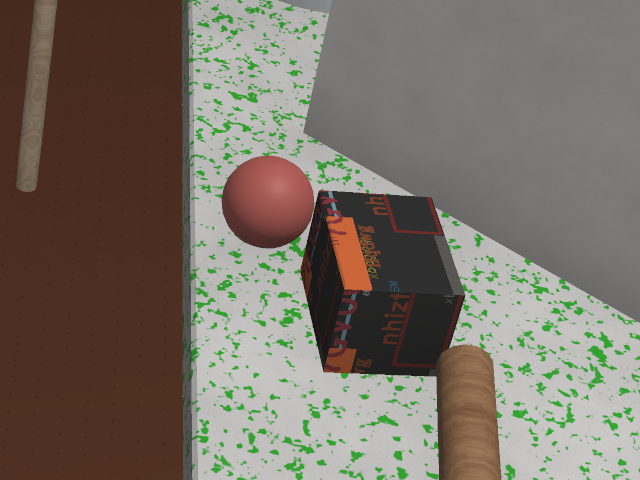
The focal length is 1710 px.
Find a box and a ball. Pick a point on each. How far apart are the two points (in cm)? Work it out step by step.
Box: at (380, 284), depth: about 71.0 cm
Ball: at (267, 202), depth: about 76.6 cm
Gap in the image plane: about 6.0 cm
Depth gap = 76.6 - 71.0 = 5.6 cm
Total distance = sqrt(gap in the image plane^2 + depth gap^2) = sqrt(6.0^2 + 5.6^2) = 8.2 cm
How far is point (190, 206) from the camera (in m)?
0.813
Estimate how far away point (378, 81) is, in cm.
83.8
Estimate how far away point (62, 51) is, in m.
2.587
